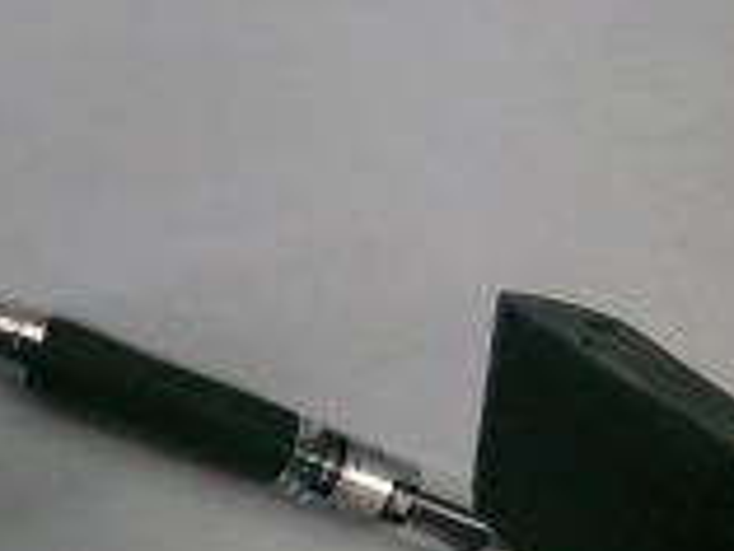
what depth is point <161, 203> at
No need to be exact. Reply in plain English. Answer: Maybe 155 mm.
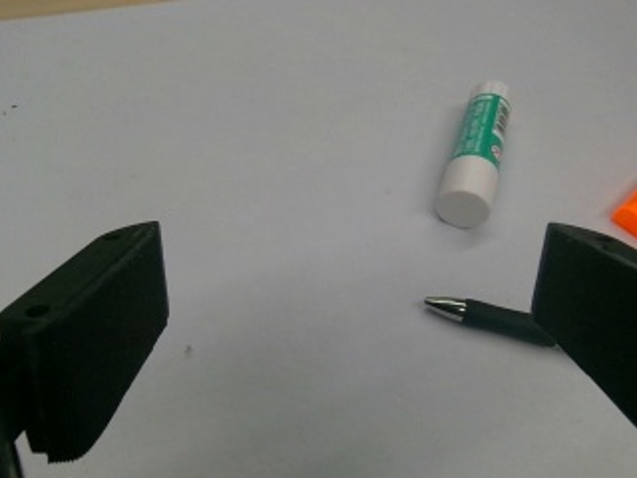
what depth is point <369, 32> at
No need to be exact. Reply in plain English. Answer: Maybe 314 mm.
